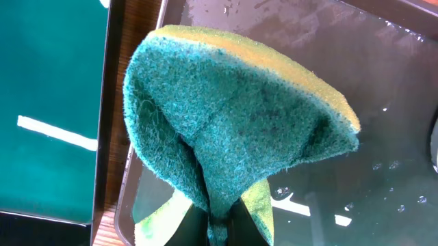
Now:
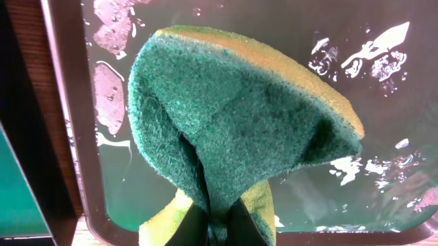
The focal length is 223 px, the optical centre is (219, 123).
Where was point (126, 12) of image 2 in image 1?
hidden
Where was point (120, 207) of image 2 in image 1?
[145, 209]
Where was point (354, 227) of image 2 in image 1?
out of view
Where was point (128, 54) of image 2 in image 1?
hidden
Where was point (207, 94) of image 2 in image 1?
moved
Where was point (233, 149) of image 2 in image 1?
moved
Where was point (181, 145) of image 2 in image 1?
moved
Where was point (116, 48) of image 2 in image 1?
hidden
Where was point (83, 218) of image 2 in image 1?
[109, 213]
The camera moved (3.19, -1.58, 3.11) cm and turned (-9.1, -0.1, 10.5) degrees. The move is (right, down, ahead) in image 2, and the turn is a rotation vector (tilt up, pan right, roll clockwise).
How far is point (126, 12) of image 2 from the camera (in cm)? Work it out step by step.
In image 1: hidden, so can't triangulate
Estimated depth: about 12.9 cm
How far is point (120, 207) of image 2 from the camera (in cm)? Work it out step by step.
In image 1: (145, 209)
Lens distortion: small
With the camera's turn undone = (145, 209) rotated by (9.1, 0.1, -10.5) degrees = (162, 182)
Parallax in x = 162 - 120 = 42 px
Pixels from centre = 162 - 219 = -57 px
Depth = (focal length * move right - pixels from centre * move ahead) / parallax = (223 * 3.19 - (-57) * 3.11) / 42 = (711.37 - (-177.27)) / 42 = 888.64 / 42 = 21.2 cm
